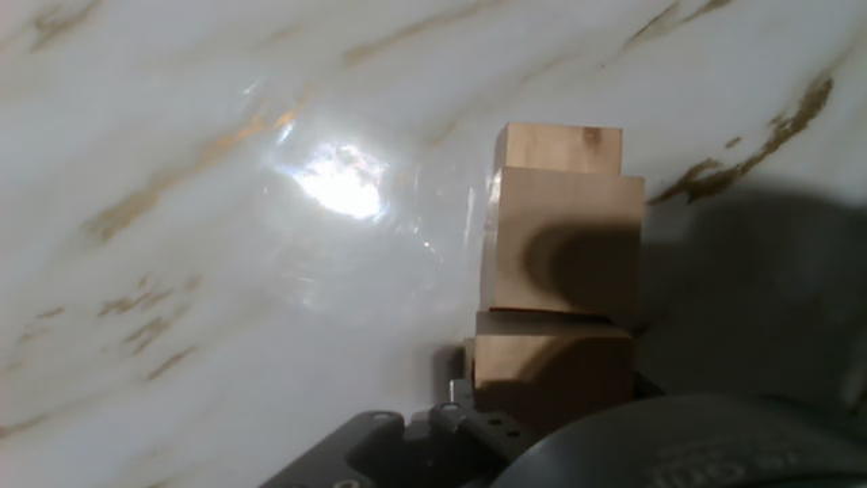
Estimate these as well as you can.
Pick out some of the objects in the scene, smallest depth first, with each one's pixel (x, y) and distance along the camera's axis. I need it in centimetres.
wooden block: [547, 372]; 17.3 cm
wooden block: [556, 240]; 20.6 cm
wooden block: [519, 145]; 25.3 cm

